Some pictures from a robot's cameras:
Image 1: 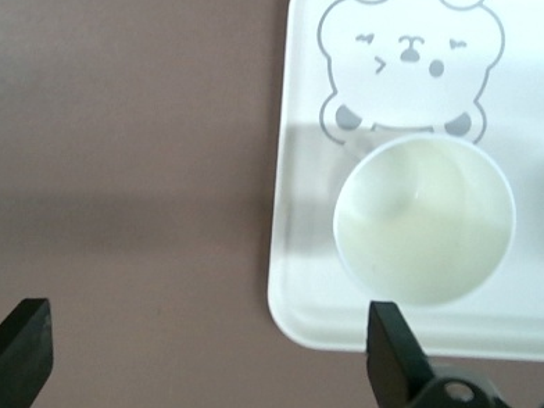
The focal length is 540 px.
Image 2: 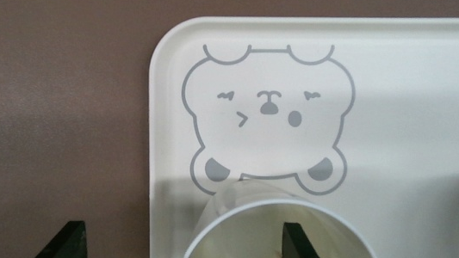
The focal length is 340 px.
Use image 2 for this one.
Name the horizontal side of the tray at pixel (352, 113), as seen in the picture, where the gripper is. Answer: Left
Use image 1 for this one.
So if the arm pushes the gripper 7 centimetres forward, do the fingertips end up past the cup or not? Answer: No
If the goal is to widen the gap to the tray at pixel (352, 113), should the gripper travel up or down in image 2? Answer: Down
